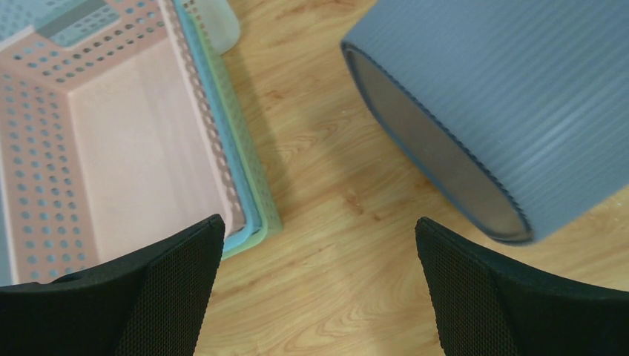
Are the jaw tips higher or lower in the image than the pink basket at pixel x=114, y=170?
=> lower
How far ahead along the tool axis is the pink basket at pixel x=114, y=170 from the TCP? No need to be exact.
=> 0.16 m
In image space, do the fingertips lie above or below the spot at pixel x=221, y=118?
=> below
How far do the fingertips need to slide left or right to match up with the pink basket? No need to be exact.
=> 0.25 m left
